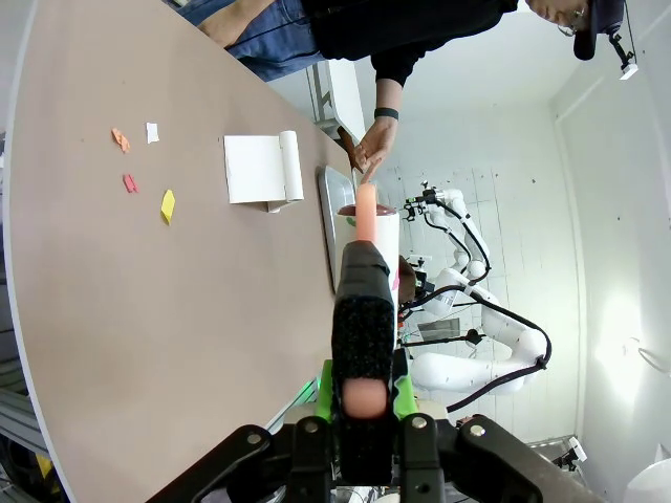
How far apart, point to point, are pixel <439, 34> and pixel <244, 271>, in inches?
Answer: Around 27.2 inches, point to point.
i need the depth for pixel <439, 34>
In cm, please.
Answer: Approximately 75.8 centimeters.
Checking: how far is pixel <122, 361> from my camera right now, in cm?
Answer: Maybe 30.1 centimeters.
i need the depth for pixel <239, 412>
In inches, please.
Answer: It's about 18.7 inches away.
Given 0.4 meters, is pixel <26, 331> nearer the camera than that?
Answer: yep
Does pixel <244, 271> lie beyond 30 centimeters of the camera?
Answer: yep
